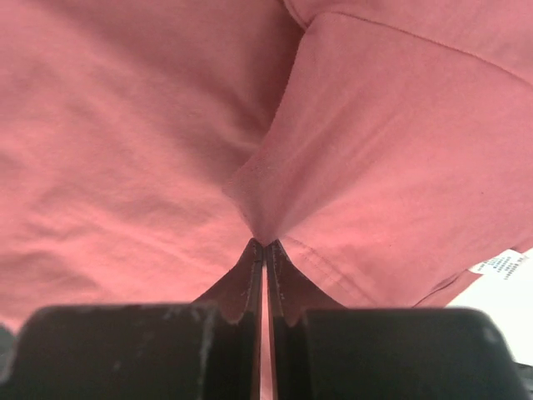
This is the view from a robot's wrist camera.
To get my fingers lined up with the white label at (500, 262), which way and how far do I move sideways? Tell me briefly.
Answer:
17.6 cm to the right or so.
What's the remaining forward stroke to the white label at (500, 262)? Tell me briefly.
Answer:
3.7 cm or so.
